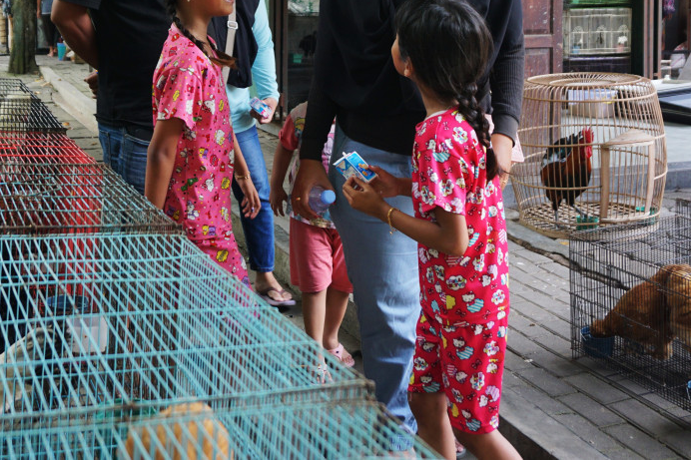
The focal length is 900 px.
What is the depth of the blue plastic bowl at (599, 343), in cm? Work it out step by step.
Edges: (581, 339), (614, 339)
Real size ≈ 13.4 cm
Apparent size = 614 - 581 = 33 px
Distance from the camera = focal length · real size / apparent size = 900 · 13.4 / 33 = 365.5 cm
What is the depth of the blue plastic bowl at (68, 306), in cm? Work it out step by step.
Edges: (46, 305), (91, 304)
Real size ≈ 9.4 cm
Apparent size = √((91 - 46)² + (305 - 304)²) = 45 px
Distance from the camera = focal length · real size / apparent size = 900 · 9.4 / 45 = 188.0 cm
